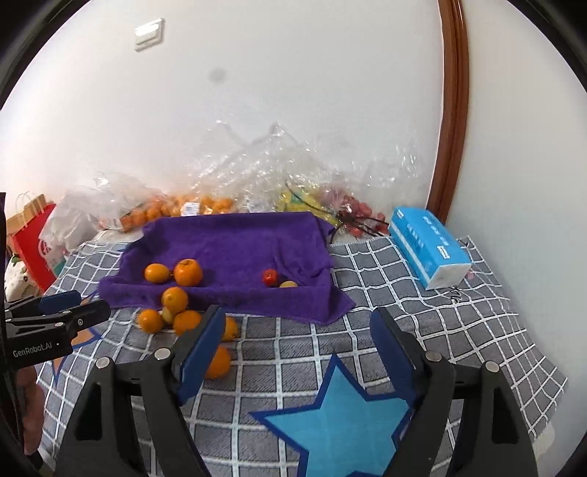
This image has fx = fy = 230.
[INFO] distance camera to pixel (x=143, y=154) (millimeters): 463
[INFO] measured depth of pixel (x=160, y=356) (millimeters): 69
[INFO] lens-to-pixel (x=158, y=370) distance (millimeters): 62
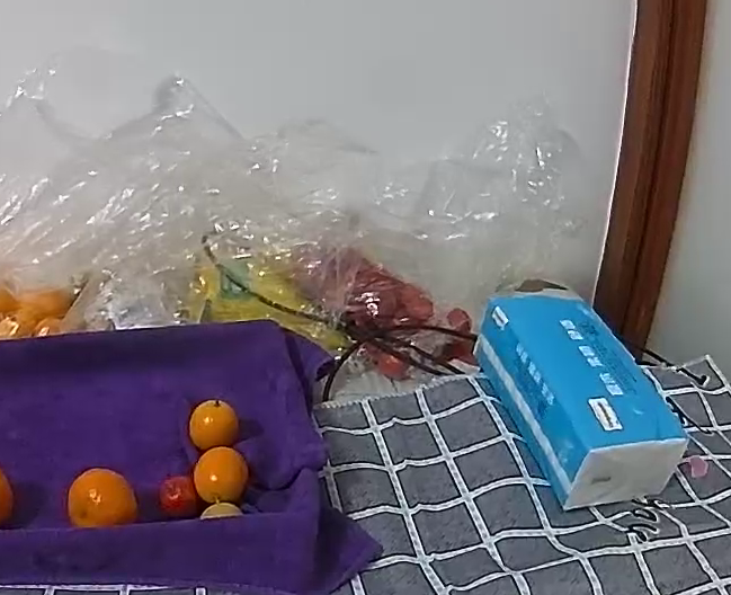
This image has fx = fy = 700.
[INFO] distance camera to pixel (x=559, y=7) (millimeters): 615
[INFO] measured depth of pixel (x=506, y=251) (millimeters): 646
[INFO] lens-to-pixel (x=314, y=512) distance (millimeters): 359
